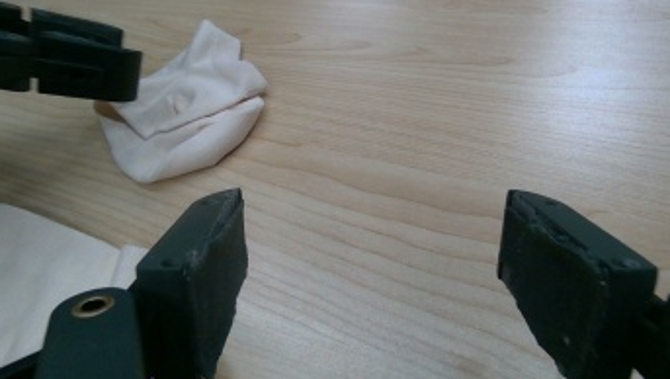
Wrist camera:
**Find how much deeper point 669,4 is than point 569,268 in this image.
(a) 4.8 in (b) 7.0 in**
(b) 7.0 in

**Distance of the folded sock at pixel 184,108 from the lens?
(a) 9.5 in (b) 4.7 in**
(a) 9.5 in

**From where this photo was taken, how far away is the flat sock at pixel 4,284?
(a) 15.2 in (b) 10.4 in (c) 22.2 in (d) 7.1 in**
(d) 7.1 in

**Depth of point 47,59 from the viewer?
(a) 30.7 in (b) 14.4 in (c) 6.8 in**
(c) 6.8 in

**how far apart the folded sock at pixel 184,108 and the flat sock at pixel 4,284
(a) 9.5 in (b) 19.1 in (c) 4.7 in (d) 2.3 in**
(c) 4.7 in

